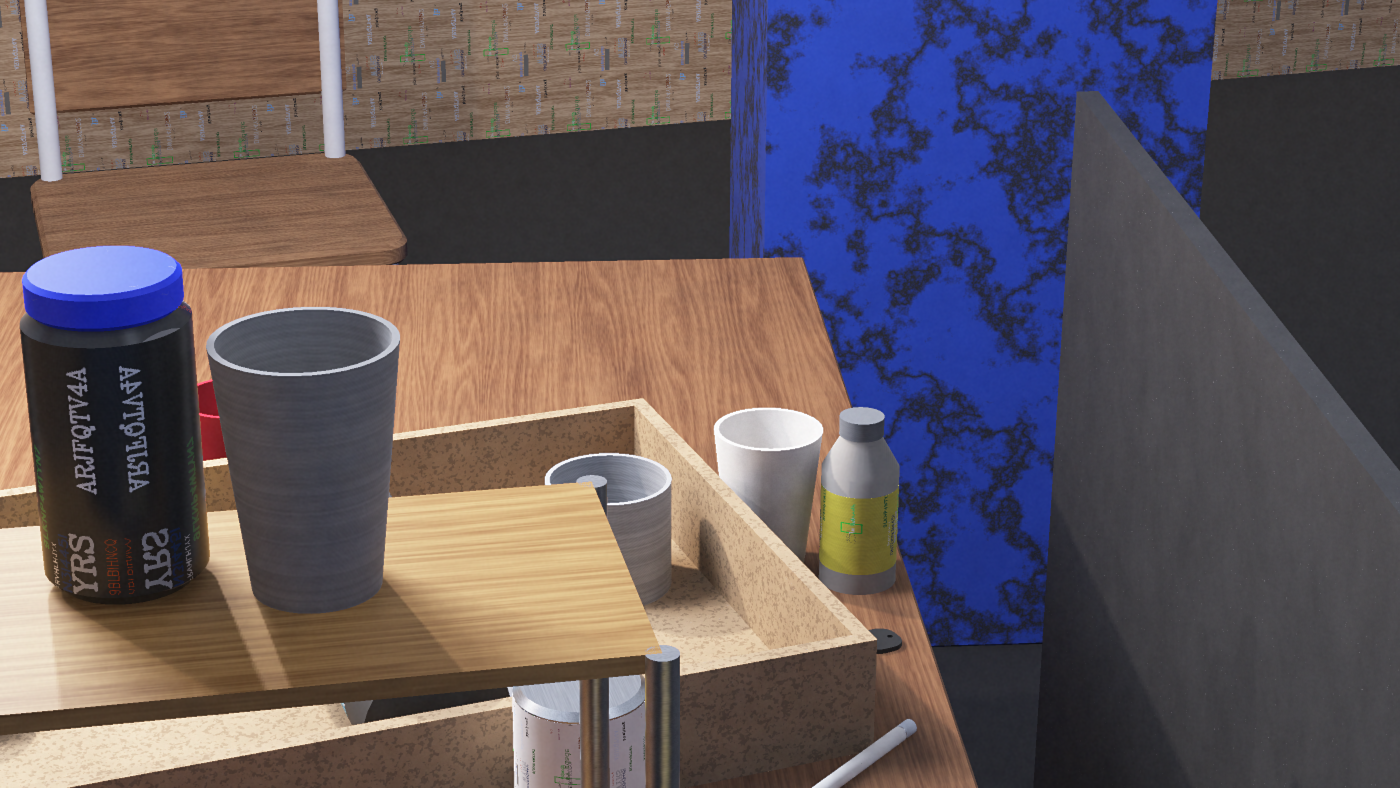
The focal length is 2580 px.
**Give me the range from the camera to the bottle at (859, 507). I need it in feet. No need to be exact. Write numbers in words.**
six feet

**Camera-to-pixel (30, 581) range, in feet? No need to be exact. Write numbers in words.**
three feet

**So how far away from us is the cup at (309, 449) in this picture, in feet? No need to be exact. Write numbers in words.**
three feet

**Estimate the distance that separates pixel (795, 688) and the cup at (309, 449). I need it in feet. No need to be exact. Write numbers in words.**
two feet

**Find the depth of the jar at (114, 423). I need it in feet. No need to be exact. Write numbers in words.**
three feet

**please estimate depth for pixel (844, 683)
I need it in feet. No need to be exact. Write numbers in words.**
five feet

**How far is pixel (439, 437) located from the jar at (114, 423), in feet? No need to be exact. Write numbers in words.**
three feet

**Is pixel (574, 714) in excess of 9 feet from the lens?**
no

